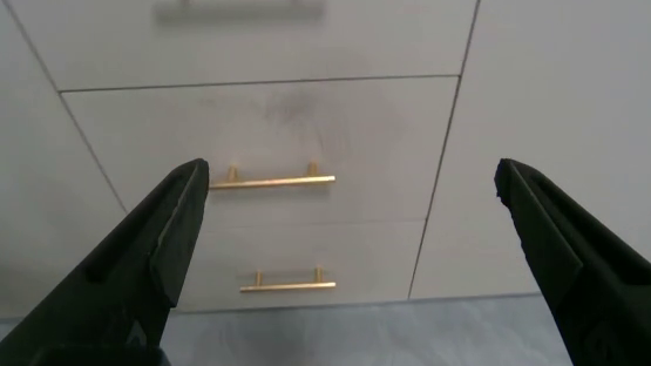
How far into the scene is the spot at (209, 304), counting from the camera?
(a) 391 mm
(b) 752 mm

(b)

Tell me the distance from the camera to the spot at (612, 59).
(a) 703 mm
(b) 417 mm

(b)

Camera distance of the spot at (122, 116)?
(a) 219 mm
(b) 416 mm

(b)

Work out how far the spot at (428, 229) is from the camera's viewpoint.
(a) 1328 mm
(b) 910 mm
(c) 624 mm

(c)

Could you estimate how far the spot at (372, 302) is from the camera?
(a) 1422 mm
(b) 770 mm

(b)

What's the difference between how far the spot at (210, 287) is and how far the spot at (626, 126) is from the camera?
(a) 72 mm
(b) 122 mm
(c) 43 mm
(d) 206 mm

(d)

